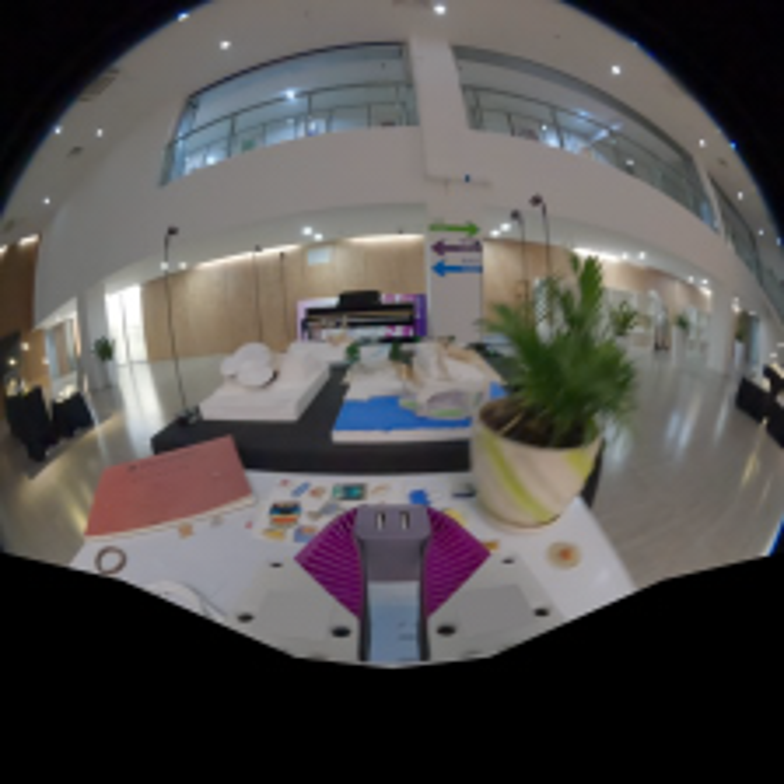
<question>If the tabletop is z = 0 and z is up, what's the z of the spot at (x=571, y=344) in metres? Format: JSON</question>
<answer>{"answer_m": 0.259}</answer>
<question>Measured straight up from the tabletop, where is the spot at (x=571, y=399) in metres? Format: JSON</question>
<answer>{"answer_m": 0.203}</answer>
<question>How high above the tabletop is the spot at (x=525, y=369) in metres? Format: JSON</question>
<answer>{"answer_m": 0.226}</answer>
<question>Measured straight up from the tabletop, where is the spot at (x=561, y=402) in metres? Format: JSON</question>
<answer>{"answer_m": 0.197}</answer>
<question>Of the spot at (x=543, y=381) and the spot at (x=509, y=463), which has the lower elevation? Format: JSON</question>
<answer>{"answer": "spot at (x=509, y=463)"}</answer>
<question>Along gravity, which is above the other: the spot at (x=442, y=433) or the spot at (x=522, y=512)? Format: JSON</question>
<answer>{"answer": "spot at (x=522, y=512)"}</answer>
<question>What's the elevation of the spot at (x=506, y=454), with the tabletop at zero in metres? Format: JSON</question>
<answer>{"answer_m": 0.139}</answer>
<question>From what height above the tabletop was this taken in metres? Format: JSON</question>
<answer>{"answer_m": 0.312}</answer>
